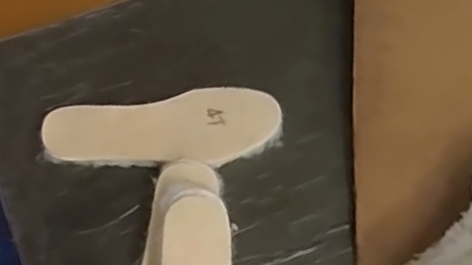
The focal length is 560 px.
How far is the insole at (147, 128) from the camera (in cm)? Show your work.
Opposite edges: (41, 126), (281, 126)
Physical size: about 26.7 cm
Apparent size = 281 - 41 = 240 px
Depth = focal length * physical size / apparent size = 560 * 26.7 / 240 = 62.3 cm
